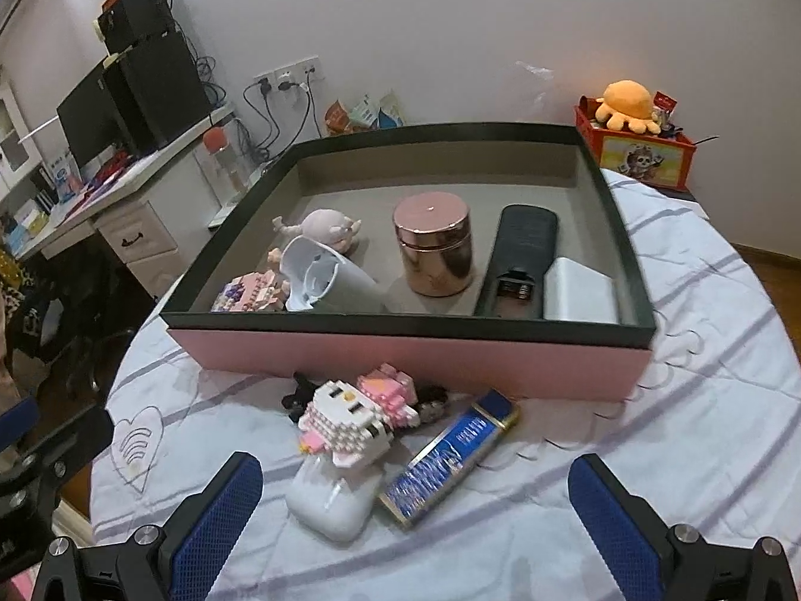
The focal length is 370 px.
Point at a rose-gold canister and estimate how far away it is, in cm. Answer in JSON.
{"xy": [431, 223], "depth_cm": 18.5}
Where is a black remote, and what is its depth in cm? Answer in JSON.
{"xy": [527, 236], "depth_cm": 22.3}
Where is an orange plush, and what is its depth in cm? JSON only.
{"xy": [626, 102], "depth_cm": 62.7}
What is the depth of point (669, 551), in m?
0.056
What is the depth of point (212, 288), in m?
0.229
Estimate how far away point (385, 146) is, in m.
0.293
